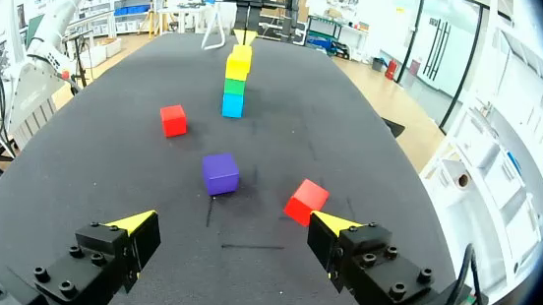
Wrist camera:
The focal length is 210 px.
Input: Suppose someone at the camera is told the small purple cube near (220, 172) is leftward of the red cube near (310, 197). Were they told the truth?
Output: yes
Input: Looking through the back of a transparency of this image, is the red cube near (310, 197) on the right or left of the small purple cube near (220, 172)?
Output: left
